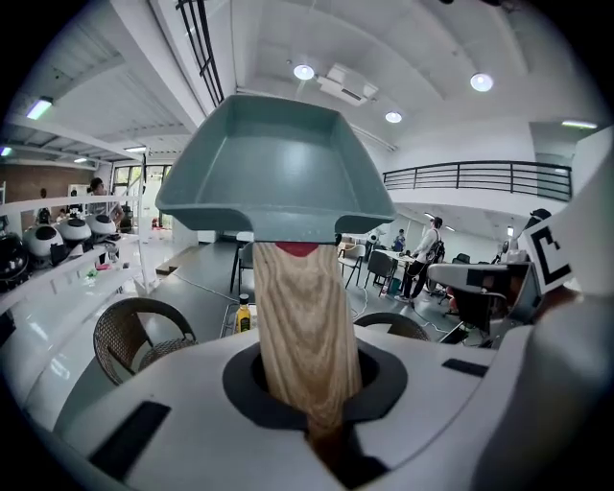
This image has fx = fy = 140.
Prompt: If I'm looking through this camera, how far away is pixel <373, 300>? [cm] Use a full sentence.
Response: Pixel <373, 300> lies at roughly 228.2 centimeters from the camera.

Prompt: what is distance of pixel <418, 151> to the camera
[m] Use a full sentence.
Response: Measured from the camera, pixel <418, 151> is 3.749 meters away.

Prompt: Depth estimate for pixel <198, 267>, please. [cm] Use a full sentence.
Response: The camera is separated from pixel <198, 267> by 231.8 centimeters.

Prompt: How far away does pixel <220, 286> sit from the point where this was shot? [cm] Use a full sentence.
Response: From the lens, pixel <220, 286> is about 189.3 centimeters away.

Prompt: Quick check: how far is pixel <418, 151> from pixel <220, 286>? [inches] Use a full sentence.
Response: The 3D distance between pixel <418, 151> and pixel <220, 286> comes to 263.4 inches.

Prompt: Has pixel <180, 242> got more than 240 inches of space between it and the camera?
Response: no

